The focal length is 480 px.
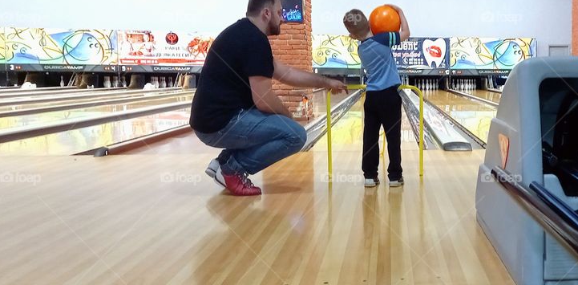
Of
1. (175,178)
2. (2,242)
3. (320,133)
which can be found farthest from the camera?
(320,133)

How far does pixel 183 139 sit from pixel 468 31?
26.3 feet

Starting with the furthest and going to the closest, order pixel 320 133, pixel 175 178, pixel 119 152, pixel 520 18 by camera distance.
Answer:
pixel 520 18 → pixel 320 133 → pixel 119 152 → pixel 175 178

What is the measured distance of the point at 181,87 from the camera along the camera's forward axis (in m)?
10.6

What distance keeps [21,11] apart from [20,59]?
93 cm

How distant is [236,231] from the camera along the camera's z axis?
1659mm

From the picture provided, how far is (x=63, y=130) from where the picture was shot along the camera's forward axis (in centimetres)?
435

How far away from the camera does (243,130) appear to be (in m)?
1.98

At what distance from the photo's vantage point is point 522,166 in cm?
118

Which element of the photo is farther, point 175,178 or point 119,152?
point 119,152

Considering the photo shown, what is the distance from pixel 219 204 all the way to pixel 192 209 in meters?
0.12

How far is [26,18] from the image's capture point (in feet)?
31.9

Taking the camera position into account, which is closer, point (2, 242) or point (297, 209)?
point (2, 242)

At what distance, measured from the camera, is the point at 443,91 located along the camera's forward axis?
390 inches

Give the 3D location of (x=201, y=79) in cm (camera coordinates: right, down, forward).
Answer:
(-35, -25, 197)

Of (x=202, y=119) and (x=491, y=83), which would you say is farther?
(x=491, y=83)

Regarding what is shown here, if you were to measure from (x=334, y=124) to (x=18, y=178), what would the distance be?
3.07m

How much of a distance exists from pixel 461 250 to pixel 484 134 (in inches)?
114

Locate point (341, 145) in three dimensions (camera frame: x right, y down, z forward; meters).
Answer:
(0.39, 0.02, 3.55)

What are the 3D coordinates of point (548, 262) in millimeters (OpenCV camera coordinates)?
(595, 276, 1074)

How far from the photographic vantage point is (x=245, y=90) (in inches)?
76.8

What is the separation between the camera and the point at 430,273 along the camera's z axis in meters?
1.25

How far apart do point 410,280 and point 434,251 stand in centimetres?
22
